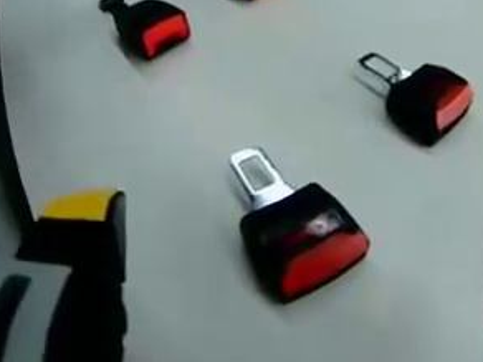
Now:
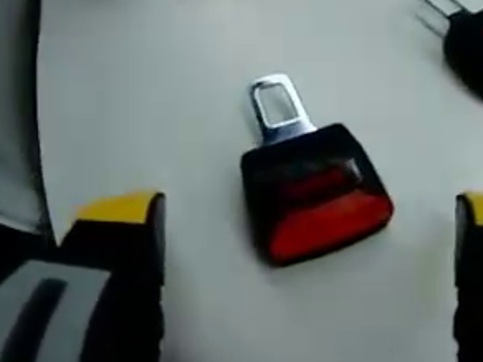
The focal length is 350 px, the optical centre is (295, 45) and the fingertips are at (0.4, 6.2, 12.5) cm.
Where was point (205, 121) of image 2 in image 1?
[194, 193]
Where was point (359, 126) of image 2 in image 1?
[326, 182]
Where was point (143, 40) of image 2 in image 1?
[115, 119]
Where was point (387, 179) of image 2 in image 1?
[358, 223]
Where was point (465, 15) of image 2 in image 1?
[402, 77]
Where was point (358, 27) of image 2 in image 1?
[308, 95]
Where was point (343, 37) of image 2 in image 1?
[296, 106]
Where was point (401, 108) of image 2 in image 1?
[356, 163]
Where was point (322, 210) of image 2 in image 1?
[314, 253]
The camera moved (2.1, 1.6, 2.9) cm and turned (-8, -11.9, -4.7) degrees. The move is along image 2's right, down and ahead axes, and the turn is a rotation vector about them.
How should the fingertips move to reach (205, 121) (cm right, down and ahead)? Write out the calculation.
Match in image 1: (194, 193)
Lens distortion: too large to triangulate
Depth by eye ≈ 17.2 cm
Right of the camera ≈ -4.6 cm
Down from the camera ≈ 3.9 cm
From the fingertips = (right, down, depth) − fingertips = (-4.6, 3.9, 17.2) − (0.4, 6.2, 12.5) = (-5.0, -2.3, 4.7) cm
Would the fingertips close on that exact spot? no
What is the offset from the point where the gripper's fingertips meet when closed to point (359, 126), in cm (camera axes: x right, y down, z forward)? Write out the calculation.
Match in image 1: (326, 182)
Lens distortion: small
Corrected for the turn = (326, 182) rotated by (8, 11.9, 4.7) degrees = (389, 137)
Disparity in x = 389 − 359 = 30 px
Pixels from centre = 389 − 295 = 94 px
Depth = (focal length × move right − pixels from centre × move ahead) / disparity = (350 × 2.1 − 94 × 2.9) / 30 = (735 − 272.6) / 30 = 462.4 / 30 = 15.4 cm
Right of the camera ≈ 2.9 cm
Down from the camera ≈ 3.7 cm
From the fingertips = (right, down, depth) − fingertips = (2.9, 3.7, 15.4) − (0.4, 6.2, 12.5) = (2.5, -2.5, 2.9) cm
Would the fingertips close on that exact spot? no
